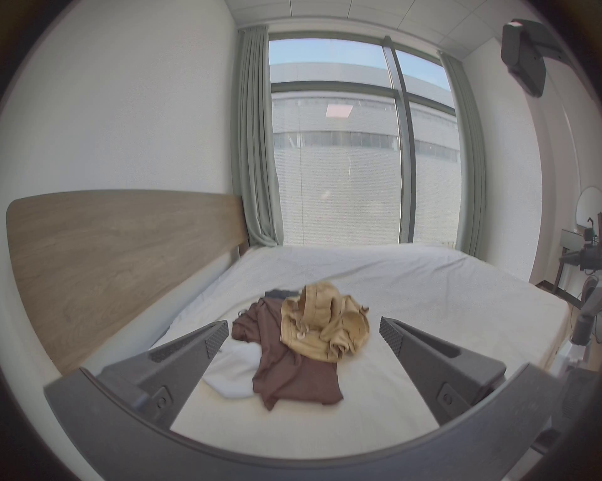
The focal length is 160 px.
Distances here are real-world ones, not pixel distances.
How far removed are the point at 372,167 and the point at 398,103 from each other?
2.771ft

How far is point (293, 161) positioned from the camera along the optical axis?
4.857ft

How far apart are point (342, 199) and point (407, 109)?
1.230 m

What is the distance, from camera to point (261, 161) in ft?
4.239

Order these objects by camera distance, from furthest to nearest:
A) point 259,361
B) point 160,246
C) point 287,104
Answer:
point 287,104, point 160,246, point 259,361

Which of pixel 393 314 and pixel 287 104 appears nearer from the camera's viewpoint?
pixel 393 314

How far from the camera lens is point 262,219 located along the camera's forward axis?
1390 millimetres

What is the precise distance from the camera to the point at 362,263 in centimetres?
101.7

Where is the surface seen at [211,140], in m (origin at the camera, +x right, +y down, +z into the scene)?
(-0.613, -0.692, 0.929)

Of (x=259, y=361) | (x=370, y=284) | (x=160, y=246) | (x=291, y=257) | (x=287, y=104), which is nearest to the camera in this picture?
(x=259, y=361)

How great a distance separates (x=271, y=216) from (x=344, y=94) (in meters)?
1.517

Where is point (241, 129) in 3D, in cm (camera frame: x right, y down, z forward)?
(-51.1, -95.8, 118.8)

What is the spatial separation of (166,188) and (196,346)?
793 mm

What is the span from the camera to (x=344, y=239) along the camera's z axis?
162.8 cm

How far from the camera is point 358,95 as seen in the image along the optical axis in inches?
51.70

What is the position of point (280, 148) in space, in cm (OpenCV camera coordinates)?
(-19.3, -90.3, 145.2)

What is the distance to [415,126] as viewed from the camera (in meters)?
1.275

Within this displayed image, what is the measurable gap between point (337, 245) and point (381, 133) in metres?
1.280

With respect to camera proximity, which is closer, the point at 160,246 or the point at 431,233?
the point at 160,246

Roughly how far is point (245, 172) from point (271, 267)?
837 mm

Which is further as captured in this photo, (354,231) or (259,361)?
(354,231)

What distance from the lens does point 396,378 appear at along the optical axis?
285mm

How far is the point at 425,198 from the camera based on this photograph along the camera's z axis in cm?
142.2
